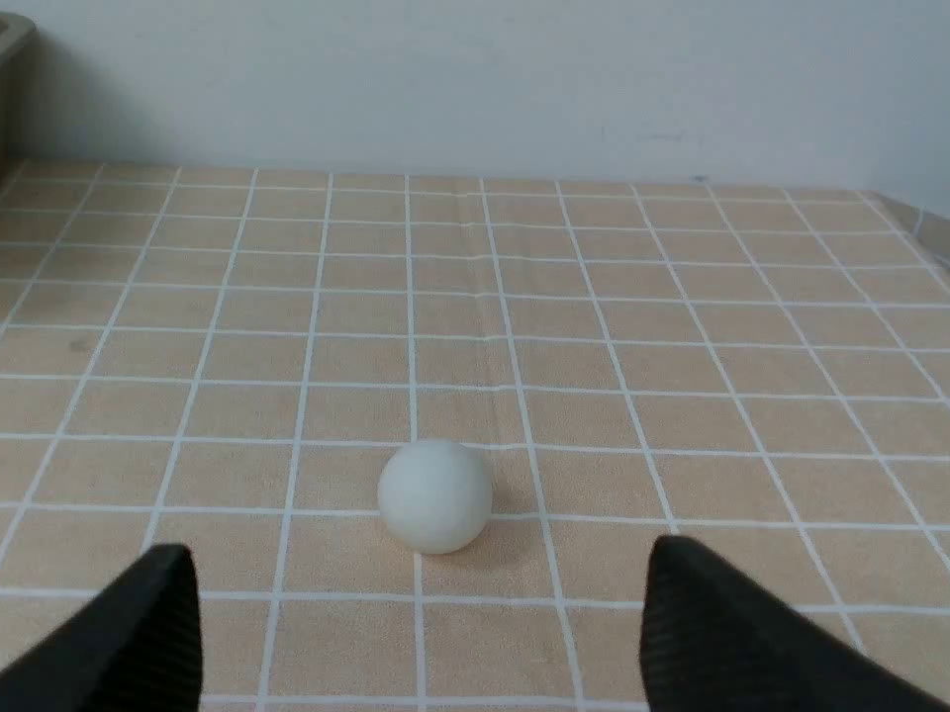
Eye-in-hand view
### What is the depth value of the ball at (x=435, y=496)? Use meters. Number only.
0.30

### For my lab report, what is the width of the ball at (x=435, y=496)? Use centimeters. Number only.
4

